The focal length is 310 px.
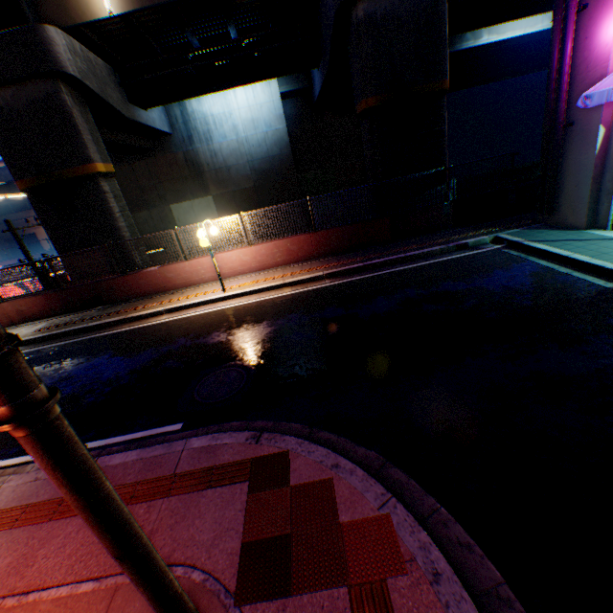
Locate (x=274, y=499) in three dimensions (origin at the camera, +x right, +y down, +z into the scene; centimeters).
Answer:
(-35, 213, 338)

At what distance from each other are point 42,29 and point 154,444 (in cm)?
1390

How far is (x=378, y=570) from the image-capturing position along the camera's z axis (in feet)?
8.56

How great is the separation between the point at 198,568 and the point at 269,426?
1.93 metres

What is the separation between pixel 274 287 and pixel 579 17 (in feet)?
34.7

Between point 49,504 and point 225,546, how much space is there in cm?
270

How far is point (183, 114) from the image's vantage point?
19266 millimetres

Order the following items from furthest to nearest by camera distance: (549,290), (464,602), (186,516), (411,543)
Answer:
(549,290) > (186,516) > (411,543) > (464,602)

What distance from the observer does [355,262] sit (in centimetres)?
1052

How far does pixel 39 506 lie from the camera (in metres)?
3.98

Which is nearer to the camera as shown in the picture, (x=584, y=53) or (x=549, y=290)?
(x=549, y=290)

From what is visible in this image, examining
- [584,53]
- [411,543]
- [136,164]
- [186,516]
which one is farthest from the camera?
[136,164]

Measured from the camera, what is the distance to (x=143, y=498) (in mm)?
3742

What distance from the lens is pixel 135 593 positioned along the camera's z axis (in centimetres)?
285

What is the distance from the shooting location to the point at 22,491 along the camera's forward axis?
14.0 ft

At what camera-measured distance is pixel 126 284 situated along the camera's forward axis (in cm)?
1193

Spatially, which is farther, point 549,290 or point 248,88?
point 248,88

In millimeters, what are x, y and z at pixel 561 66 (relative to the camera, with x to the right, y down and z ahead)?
(6623, -6226, 7953)

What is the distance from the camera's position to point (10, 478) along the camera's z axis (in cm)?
455

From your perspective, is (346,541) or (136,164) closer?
(346,541)

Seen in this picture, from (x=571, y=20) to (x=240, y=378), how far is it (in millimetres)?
11599

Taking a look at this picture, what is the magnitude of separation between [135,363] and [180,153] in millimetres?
17413

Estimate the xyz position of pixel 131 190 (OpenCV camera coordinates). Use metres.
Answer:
(-11.85, -7.89, 20.78)
